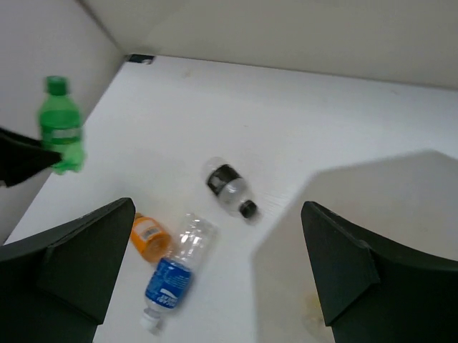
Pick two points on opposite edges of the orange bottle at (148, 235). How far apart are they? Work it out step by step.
True size ≈ 6.1 cm
Endpoints: (136, 248), (160, 224)
Apparent size = √((160 - 136)² + (248 - 224)²) = 34 px
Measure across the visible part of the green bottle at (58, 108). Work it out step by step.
True size ≈ 15.8 cm
Endpoints: (53, 75), (67, 169)
Apparent size = √((67 - 53)² + (169 - 75)²) = 95 px
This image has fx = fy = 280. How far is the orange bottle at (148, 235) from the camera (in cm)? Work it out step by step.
Distance = focal length · true size / apparent size = 280 · 6.1 / 34 = 50.2 cm
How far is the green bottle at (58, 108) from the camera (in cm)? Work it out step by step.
Distance = focal length · true size / apparent size = 280 · 15.8 / 95 = 46.6 cm
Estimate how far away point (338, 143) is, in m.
0.541
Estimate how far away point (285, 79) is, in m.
0.650
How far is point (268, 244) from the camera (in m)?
0.509
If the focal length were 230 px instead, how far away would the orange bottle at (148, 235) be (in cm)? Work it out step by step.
Distance = focal length · true size / apparent size = 230 · 6.1 / 34 = 41.3 cm
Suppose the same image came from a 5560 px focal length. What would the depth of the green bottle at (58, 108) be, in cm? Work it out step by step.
Distance = focal length · true size / apparent size = 5560 · 15.8 / 95 = 924.7 cm
